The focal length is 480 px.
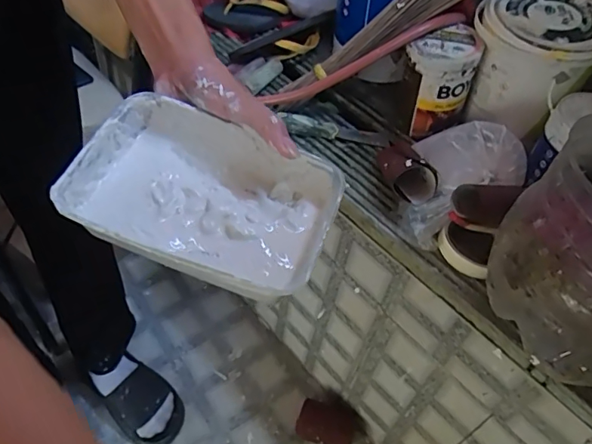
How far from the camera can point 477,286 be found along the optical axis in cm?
59.8

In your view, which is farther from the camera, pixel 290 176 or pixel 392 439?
pixel 392 439

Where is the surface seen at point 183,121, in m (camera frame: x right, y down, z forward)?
(-0.083, -0.075, 0.355)

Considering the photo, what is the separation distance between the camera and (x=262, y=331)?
3.650ft

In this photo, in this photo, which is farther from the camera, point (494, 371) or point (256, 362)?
point (256, 362)

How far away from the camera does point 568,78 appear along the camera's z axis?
24.84 inches

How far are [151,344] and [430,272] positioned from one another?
27.12 inches

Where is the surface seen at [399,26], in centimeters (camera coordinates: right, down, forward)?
(15.0, -28.5, 70.0)

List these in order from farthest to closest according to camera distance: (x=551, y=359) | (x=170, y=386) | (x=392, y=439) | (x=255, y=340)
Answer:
(x=255, y=340)
(x=170, y=386)
(x=392, y=439)
(x=551, y=359)

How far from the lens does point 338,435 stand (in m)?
0.945

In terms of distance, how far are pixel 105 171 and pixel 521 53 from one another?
0.554 meters

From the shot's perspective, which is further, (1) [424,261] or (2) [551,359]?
(1) [424,261]

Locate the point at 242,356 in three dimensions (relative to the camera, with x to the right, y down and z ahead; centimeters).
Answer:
(-11.9, 30.2, 107.5)

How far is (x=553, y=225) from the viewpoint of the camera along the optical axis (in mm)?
439

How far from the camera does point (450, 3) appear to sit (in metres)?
0.681

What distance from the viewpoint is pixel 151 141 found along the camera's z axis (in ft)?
1.195

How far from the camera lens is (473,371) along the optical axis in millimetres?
626

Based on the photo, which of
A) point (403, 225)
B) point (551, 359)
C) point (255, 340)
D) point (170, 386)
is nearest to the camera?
point (551, 359)

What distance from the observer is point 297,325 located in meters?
0.983

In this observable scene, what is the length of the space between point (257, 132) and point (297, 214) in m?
0.067

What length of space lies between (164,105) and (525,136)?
20.64 inches

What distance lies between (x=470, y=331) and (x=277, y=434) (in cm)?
55.1

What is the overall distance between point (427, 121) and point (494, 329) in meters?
0.329
